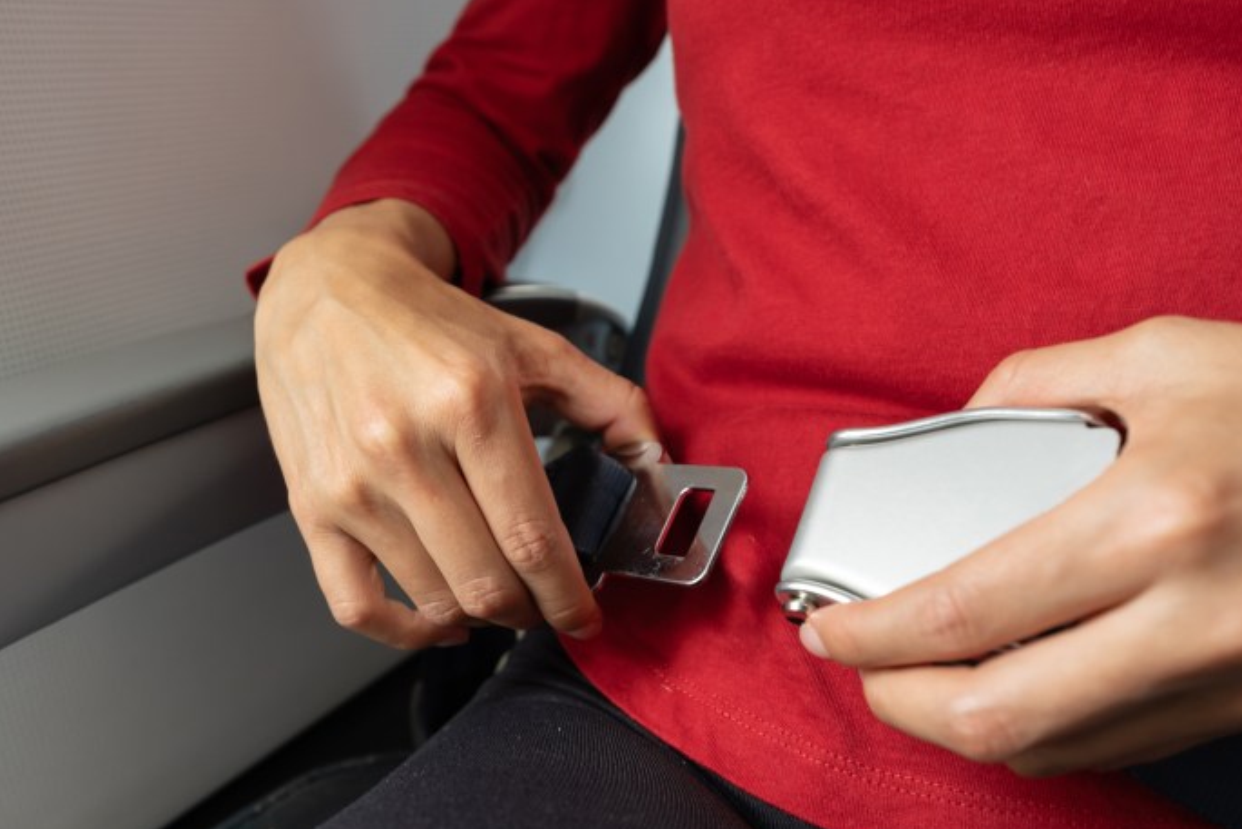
From the camera's point of view, which is nearer: the seatbelt tongue or the seatbelt buckle at (932, 496)? Reply in plain English.
The seatbelt buckle sits closer.
Along its longest axis, how long is the seatbelt buckle at (932, 496)? Reply in plain English.
72 mm, roughly.
distance from the seatbelt buckle at (932, 496) to the seatbelt tongue at (644, 514)? Reply in plain English.
Roughly 99 mm.
